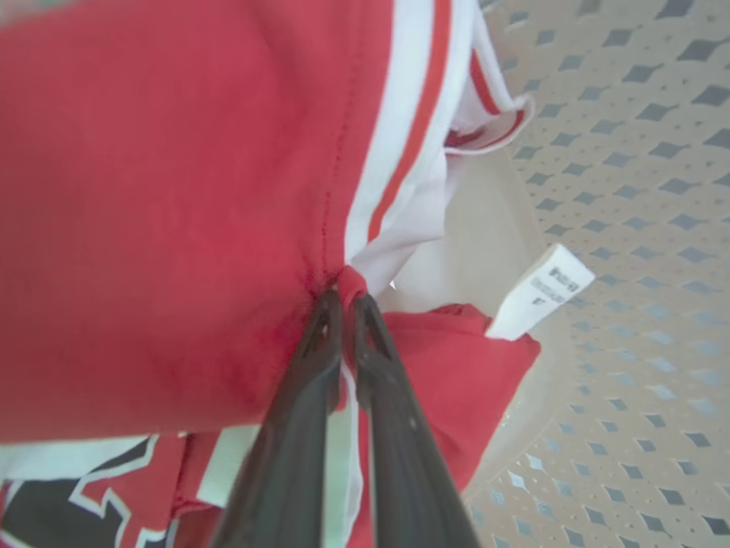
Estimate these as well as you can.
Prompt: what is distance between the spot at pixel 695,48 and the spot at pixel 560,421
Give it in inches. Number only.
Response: 6.0

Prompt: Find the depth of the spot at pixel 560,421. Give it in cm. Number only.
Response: 17.6

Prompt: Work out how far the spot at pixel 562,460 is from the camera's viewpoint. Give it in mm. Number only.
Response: 164

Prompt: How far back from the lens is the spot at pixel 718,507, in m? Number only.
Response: 0.123

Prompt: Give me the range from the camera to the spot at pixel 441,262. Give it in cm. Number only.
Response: 17.2

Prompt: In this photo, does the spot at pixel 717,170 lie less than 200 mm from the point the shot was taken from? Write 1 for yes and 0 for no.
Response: 1

